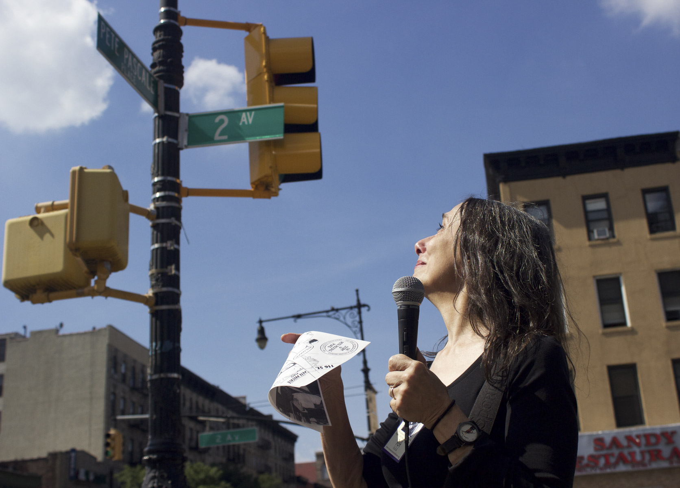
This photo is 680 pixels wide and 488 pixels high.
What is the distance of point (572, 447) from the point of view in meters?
2.11

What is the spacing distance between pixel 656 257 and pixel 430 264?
24.4m

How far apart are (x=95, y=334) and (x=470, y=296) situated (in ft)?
192

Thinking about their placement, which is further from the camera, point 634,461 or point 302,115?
point 634,461

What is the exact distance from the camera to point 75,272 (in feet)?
16.5

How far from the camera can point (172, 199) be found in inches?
227

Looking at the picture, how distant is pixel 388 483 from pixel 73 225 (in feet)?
11.0

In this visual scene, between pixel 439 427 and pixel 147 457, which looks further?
pixel 147 457

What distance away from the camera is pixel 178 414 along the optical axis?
530cm

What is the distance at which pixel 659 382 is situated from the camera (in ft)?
75.7

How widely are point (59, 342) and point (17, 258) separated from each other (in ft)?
189

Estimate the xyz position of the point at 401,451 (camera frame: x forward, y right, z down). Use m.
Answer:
(2.42, 0.23, 0.77)

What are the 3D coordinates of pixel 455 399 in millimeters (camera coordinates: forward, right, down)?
(2385, 420, 567)

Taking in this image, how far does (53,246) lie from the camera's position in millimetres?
4938

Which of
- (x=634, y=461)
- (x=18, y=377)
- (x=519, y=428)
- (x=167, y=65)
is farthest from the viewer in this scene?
(x=18, y=377)

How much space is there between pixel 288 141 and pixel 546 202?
70.3 feet

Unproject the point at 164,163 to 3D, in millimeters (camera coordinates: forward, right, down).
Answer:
(5855, -1571, -719)

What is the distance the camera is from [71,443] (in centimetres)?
5362

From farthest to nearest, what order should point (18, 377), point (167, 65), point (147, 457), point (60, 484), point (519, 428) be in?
point (18, 377), point (60, 484), point (167, 65), point (147, 457), point (519, 428)

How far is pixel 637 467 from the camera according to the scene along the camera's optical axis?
870 inches

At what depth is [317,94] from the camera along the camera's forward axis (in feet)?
20.8

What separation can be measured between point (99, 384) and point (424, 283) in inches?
2222
